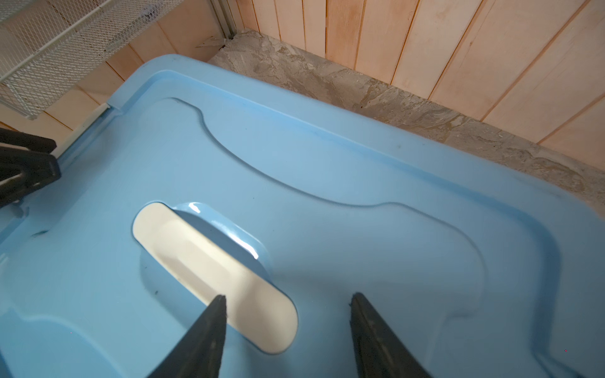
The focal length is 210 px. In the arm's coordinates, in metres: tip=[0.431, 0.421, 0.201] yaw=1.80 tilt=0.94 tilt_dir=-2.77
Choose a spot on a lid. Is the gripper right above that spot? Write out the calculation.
Lid: at (360, 208)
Where the gripper would land: (287, 305)
Offset right in the picture ≈ 0.039 m
Offset up in the picture ≈ 0.043 m
Picture right, in the arm's axes = (cos(yaw), sin(yaw)) = (cos(1.80), sin(1.80)) = (-0.227, 0.974)
Picture up, in the arm's axes = (-sin(yaw), cos(yaw)) = (-0.974, -0.227)
Move = offset right * picture right + offset up * picture up = 0.039 * (-0.227, 0.974) + 0.043 * (-0.974, -0.227) = (-0.051, 0.028) m
New position = tip + move = (0.431, 0.421) + (-0.051, 0.028) = (0.380, 0.449) m
Distance to move = sqrt((-0.051)^2 + 0.028^2) = 0.058 m
Lined up (within 0.02 m)? 0.058 >= 0.02, so no
